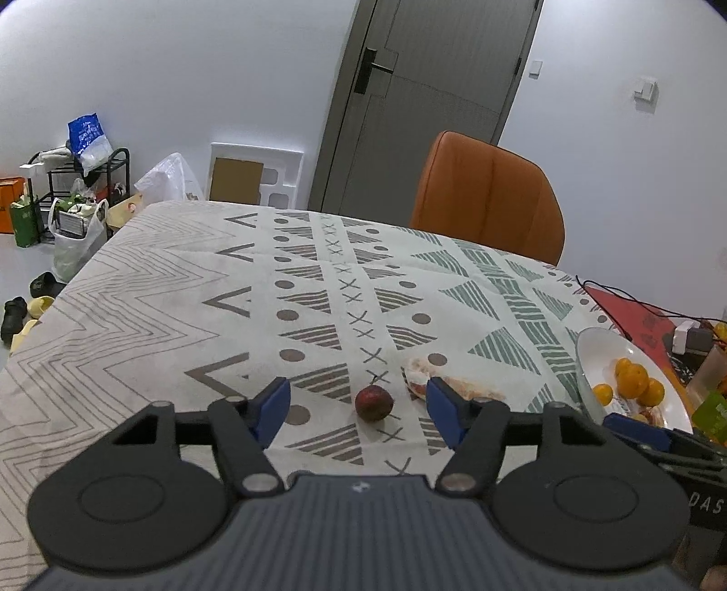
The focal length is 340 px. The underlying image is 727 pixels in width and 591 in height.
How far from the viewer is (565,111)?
102.5 cm

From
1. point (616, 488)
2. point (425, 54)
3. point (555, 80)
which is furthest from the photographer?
point (425, 54)

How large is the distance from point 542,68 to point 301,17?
1.10m

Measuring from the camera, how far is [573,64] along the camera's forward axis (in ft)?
3.03

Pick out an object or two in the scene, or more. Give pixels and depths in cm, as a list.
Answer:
- red mat [636,313]: 53.2 cm
- orange chair [488,200]: 74.0 cm
- small dark red fruit [373,403]: 20.1 cm

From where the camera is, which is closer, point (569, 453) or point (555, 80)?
point (569, 453)

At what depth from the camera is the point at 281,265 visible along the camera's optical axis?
32.3 cm

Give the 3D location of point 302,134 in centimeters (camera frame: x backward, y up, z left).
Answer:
(-138.2, 76.7, 26.4)

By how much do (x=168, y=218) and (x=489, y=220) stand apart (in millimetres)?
689

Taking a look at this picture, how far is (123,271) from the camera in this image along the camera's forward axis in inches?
10.03

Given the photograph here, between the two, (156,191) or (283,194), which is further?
(283,194)

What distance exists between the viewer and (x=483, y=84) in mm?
1306

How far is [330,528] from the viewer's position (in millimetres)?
47

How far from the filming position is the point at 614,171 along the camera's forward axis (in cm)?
82.2

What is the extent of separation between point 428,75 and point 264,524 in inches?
65.48

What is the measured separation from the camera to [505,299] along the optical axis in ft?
1.25

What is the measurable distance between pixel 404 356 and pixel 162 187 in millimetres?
1386

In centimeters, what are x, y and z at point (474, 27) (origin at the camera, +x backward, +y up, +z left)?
(-111.9, 129.3, -53.4)
